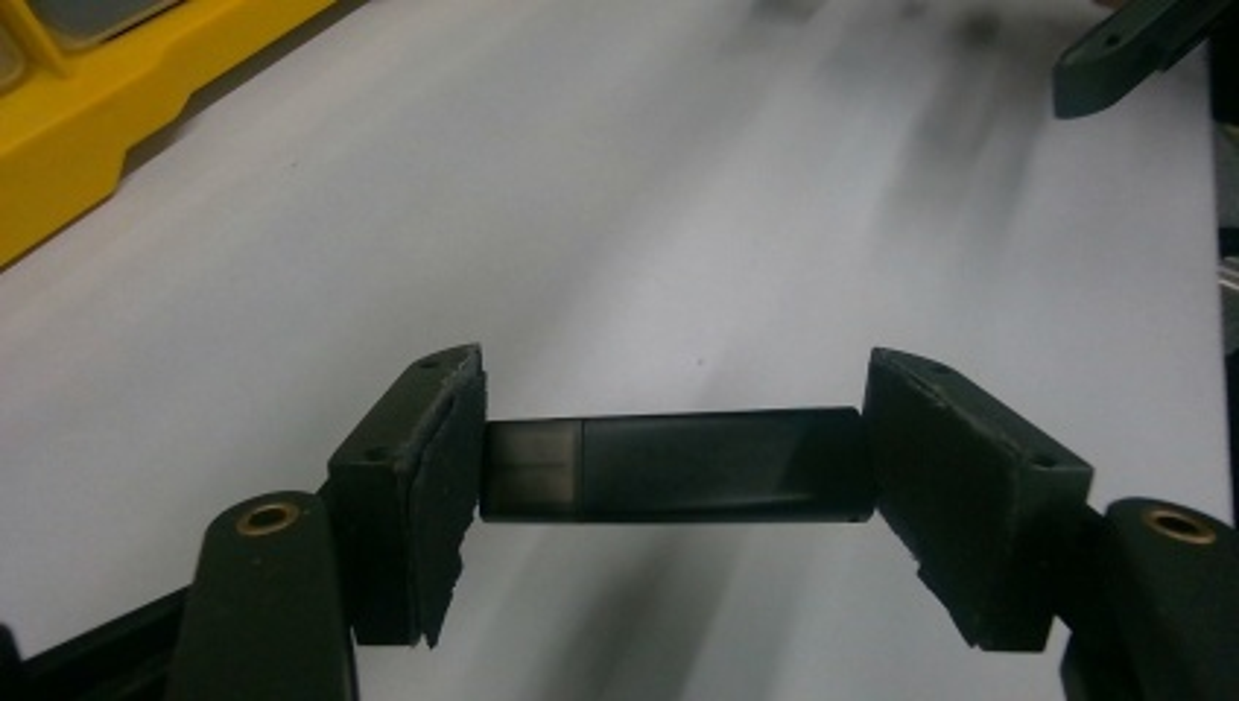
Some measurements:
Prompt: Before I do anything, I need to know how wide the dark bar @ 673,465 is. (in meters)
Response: about 0.014 m

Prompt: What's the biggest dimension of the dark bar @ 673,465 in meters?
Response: about 0.055 m

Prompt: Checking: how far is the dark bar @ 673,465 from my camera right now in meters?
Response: about 0.087 m

